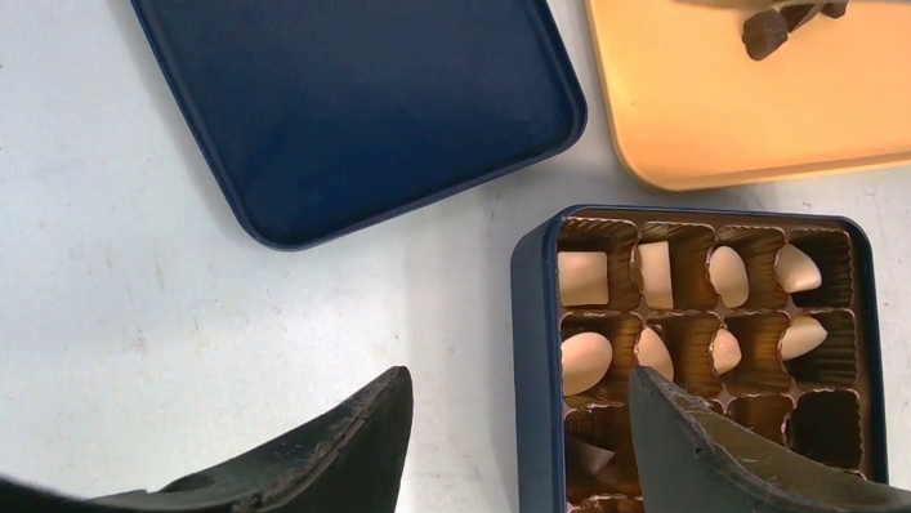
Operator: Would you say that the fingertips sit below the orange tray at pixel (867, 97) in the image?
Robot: Yes.
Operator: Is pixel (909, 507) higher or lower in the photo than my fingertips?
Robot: Lower.
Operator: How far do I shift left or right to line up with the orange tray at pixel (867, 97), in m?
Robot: 0.235 m right.
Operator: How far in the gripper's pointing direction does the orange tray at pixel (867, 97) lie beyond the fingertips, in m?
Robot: 0.268 m.
